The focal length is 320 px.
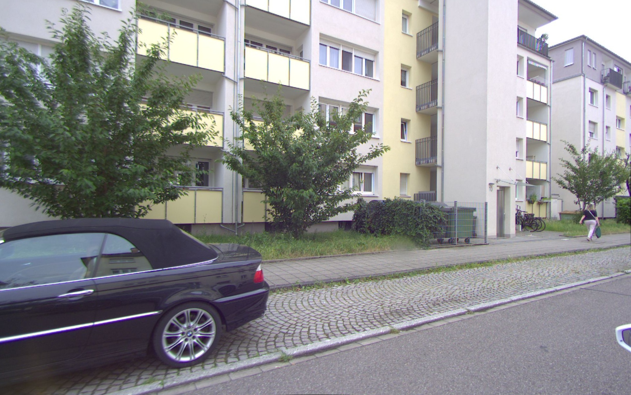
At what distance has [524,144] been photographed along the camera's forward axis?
2577cm

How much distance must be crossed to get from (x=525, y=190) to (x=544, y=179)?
5.74 meters

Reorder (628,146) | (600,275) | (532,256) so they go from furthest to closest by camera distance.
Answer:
(628,146), (532,256), (600,275)

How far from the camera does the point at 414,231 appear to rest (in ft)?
34.9

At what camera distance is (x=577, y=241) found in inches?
511

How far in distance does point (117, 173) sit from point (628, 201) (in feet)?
95.2

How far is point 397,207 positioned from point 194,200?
7.33 m

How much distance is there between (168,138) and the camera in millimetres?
7778

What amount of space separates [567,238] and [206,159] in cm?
1574

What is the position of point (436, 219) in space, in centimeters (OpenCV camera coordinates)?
(402, 62, 1095)

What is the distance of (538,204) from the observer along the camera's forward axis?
24.3 metres

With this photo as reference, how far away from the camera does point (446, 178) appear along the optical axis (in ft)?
51.2

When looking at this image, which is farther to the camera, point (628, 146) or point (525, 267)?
point (628, 146)

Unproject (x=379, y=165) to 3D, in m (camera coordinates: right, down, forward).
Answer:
(3.05, -1.65, 16.19)

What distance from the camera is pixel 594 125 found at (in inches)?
1142

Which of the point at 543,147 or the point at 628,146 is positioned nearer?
the point at 543,147

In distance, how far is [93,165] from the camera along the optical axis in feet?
23.0

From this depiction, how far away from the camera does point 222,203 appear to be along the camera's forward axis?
40.4 ft

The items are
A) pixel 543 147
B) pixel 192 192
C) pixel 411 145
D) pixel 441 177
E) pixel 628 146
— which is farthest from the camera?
pixel 628 146

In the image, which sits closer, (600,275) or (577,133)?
(600,275)

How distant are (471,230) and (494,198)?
452 cm

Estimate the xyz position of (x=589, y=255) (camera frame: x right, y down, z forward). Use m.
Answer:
(8.46, 1.67, 10.08)

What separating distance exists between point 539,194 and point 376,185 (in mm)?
15842
